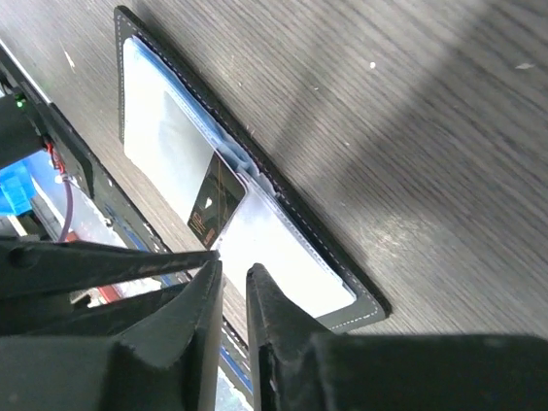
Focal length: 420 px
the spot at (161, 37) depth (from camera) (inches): 6.6
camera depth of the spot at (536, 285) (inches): 4.0
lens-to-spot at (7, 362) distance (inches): 1.2
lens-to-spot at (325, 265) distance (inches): 6.0
